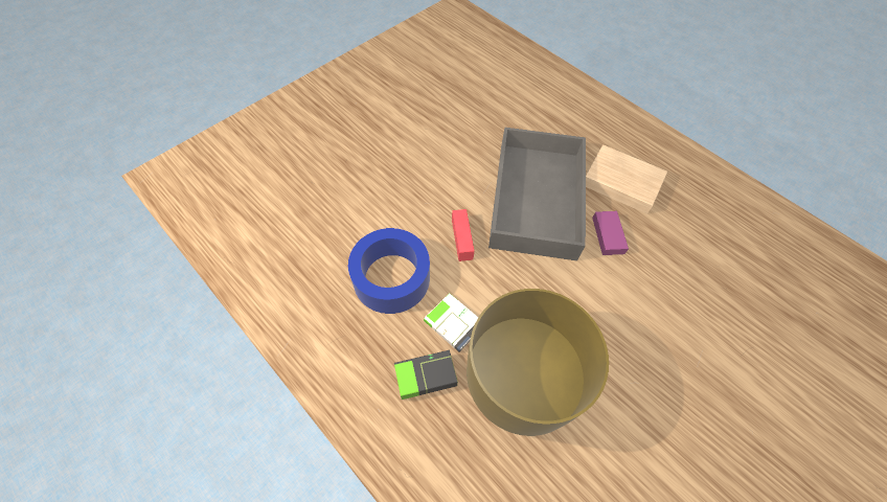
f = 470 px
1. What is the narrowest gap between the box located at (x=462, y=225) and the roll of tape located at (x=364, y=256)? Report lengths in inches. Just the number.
1.8
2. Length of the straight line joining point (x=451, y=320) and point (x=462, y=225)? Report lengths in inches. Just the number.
5.7
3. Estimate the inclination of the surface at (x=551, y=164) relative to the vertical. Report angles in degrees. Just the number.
90
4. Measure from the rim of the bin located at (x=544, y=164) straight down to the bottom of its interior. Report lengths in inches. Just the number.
1.5
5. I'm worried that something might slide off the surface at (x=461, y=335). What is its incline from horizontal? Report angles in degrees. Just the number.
0
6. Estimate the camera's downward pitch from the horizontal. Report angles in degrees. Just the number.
60
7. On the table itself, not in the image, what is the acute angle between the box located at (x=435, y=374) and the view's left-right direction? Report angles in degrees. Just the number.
14
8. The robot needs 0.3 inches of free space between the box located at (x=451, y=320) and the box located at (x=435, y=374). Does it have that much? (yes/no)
yes
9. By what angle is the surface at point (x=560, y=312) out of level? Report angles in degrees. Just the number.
89
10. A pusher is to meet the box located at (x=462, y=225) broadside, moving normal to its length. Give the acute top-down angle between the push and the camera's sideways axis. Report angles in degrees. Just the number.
9
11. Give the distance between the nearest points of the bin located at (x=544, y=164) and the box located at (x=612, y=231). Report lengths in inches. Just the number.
0.9
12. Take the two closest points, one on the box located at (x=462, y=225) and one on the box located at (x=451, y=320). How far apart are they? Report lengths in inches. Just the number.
2.2
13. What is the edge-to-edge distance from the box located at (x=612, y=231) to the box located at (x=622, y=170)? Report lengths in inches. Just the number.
1.3
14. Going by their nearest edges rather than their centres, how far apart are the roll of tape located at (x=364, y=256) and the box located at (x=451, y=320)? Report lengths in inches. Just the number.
0.9
